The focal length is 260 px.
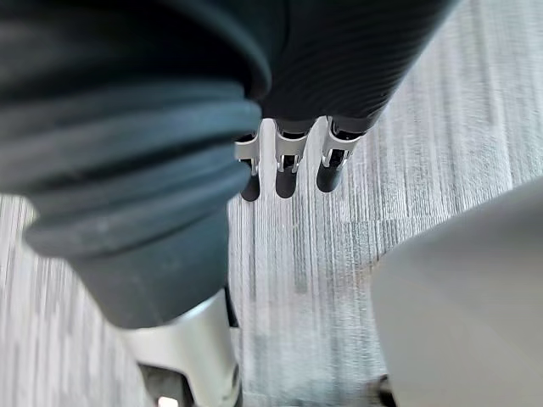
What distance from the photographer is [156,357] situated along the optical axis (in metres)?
0.060

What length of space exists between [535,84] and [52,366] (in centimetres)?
146.5

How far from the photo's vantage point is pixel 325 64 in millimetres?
67

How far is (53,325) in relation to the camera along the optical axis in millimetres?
852

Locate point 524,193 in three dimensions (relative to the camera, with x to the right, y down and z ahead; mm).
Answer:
(76, -6, 74)

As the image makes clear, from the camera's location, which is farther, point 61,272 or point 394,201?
point 61,272

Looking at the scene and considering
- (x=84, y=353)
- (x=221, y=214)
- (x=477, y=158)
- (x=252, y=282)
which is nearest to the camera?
(x=221, y=214)

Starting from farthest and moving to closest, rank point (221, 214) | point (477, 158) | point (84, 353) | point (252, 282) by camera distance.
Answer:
point (84, 353)
point (252, 282)
point (477, 158)
point (221, 214)

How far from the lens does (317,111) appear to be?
0.301 ft

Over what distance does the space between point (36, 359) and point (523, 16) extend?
1601mm

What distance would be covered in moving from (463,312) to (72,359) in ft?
3.513

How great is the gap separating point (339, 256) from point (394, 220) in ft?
0.435

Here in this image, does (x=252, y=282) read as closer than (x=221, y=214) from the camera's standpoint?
No

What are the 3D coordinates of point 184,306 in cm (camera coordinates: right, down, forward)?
(-1.9, 2.2, 6.1)

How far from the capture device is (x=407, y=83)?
53.0cm

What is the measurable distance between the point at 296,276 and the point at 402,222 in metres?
0.249

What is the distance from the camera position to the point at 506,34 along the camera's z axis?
47.2 cm

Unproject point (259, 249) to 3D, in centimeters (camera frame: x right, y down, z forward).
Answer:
(-1.4, 8.5, 61.9)

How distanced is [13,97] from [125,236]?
1.08 inches

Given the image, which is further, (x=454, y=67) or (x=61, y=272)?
(x=61, y=272)

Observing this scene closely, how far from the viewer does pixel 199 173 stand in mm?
54

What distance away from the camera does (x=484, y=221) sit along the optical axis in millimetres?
83

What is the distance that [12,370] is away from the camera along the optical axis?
2.999 feet
